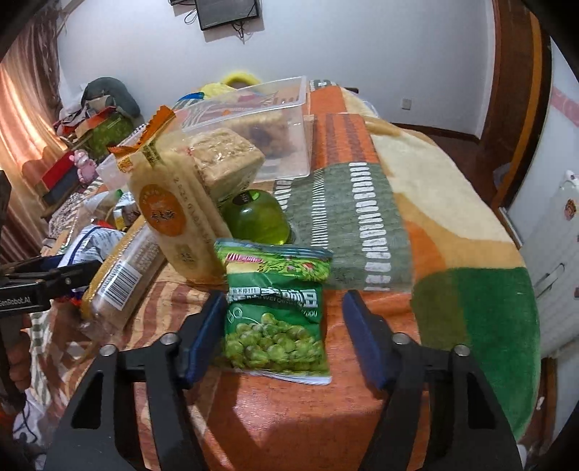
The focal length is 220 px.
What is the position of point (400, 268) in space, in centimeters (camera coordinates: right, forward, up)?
(6.2, 10.6, -1.4)

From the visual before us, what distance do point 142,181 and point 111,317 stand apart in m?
0.10

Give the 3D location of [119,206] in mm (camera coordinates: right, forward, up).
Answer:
(-151, 165, 32)

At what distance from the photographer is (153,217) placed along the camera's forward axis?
0.332ft

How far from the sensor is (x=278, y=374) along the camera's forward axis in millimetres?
90

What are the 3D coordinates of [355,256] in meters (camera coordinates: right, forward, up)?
(0.041, 0.120, -0.009)

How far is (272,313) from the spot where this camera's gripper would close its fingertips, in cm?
3.7

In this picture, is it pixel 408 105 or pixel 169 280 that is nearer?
pixel 169 280

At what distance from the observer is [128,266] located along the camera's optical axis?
13.1 centimetres

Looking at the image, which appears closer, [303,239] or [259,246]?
[259,246]

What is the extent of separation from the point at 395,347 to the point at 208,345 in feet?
0.23

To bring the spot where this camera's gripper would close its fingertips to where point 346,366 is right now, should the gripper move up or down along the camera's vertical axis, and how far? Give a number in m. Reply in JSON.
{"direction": "down", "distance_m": 0.021}

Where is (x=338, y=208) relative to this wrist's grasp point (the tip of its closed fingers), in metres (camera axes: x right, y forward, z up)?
(0.039, 0.027, 0.060)

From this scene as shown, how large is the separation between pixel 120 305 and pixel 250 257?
10.7 centimetres

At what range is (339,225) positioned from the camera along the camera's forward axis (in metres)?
0.14

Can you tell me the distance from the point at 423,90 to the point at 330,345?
1936mm

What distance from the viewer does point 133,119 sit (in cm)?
134.1

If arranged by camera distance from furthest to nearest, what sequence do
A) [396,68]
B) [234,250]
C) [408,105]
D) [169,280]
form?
[408,105], [396,68], [169,280], [234,250]

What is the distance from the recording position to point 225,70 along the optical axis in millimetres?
1184

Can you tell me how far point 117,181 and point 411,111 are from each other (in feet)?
6.31

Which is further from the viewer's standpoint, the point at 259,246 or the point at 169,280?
the point at 169,280

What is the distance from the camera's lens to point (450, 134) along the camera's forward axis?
1.40m

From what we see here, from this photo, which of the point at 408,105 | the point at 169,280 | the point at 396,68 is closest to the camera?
the point at 169,280

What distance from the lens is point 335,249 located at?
0.428ft

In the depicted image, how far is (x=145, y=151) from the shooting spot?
0.253 ft

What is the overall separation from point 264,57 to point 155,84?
2.809 ft

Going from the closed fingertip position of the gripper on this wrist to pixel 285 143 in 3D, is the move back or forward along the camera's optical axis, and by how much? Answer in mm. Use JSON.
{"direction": "forward", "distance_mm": 40}
